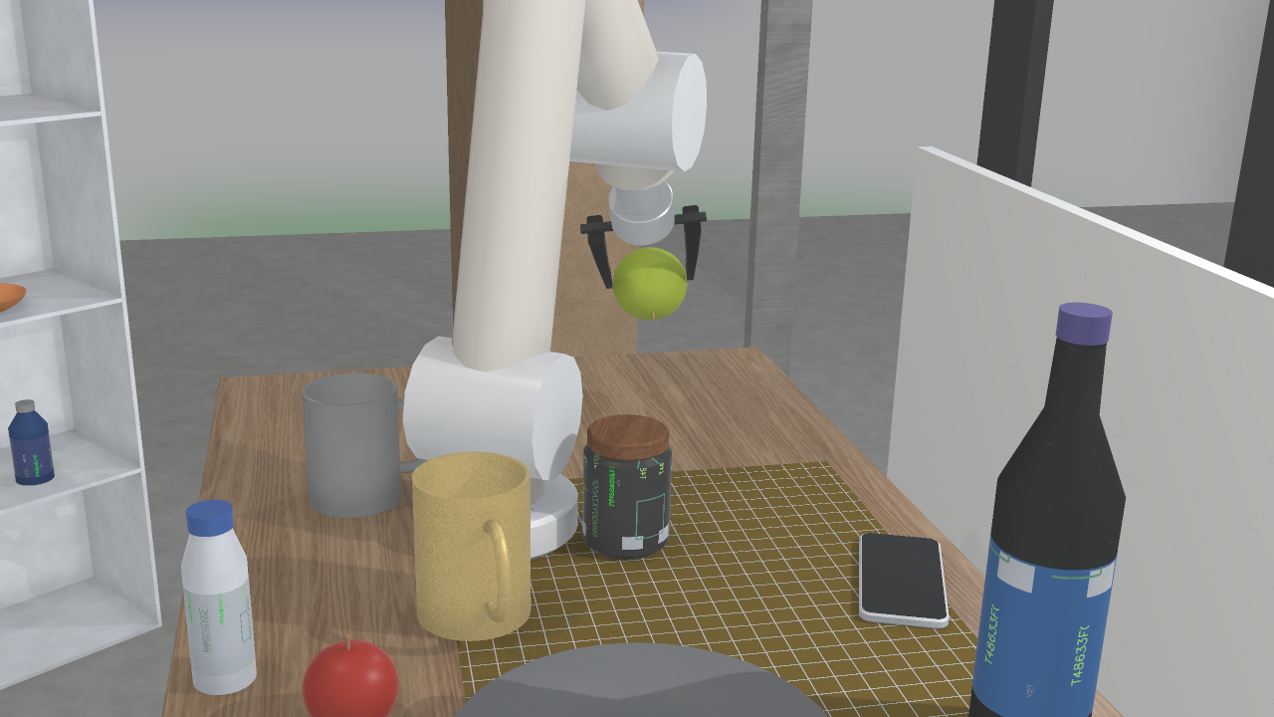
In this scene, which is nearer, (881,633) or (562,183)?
(881,633)

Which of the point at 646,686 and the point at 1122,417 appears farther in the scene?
the point at 1122,417

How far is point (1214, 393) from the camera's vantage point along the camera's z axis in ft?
3.596

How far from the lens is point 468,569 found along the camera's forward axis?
3.159 feet

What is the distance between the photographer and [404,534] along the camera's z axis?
3.753 ft

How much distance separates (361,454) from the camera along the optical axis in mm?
1154

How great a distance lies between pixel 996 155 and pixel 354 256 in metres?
2.415

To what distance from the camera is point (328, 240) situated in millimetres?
5209

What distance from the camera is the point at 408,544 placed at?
1127mm

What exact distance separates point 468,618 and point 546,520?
14.6 cm

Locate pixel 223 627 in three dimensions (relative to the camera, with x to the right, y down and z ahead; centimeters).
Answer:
(-28.0, 18.2, 89.5)

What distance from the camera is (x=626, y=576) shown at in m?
1.082

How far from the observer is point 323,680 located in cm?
84.6

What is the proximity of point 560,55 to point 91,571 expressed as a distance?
1983 mm

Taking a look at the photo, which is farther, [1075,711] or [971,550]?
[971,550]

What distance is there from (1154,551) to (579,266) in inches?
68.41

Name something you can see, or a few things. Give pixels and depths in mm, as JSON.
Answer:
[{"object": "jar", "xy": [627, 486], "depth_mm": 1080}, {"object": "mug", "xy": [472, 545], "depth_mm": 957}]

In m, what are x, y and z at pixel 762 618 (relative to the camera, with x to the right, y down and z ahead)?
(0.097, 0.201, 1.022)
